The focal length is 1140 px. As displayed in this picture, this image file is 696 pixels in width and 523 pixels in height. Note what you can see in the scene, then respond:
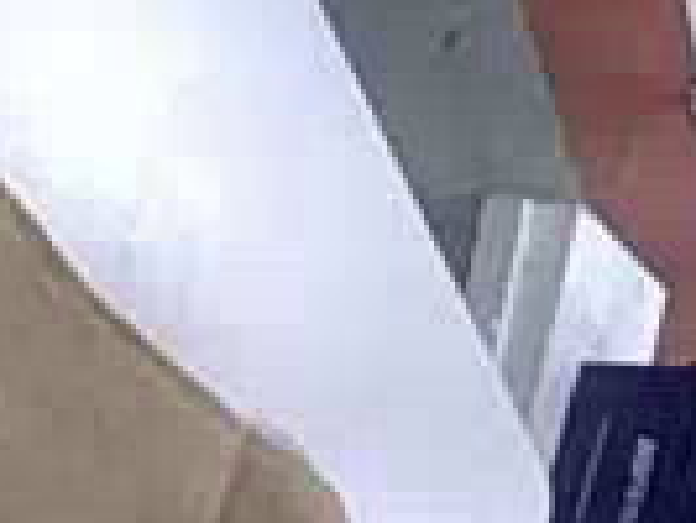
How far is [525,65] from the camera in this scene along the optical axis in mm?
2566

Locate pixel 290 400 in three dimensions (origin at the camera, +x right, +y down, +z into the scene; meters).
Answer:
(-0.028, 0.066, 0.534)

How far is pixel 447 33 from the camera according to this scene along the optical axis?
2.277 m

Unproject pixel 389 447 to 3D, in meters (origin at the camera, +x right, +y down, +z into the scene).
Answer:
(0.021, 0.101, 0.614)

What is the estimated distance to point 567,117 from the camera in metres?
2.756

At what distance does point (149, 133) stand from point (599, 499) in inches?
75.57

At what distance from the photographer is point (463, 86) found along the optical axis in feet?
7.686

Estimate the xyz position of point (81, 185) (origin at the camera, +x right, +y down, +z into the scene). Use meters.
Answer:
(-0.099, -0.028, 0.415)

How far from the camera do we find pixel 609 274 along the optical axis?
2.507 meters

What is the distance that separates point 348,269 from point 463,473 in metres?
0.186

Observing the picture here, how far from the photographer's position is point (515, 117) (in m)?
2.539

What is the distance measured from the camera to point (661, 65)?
323.5 centimetres

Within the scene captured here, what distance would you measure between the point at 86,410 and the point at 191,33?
0.157m

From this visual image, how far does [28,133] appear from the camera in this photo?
39.3 centimetres

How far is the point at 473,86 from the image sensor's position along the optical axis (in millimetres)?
2383

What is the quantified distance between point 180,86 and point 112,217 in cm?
6.4

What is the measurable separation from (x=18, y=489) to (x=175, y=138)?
0.503ft
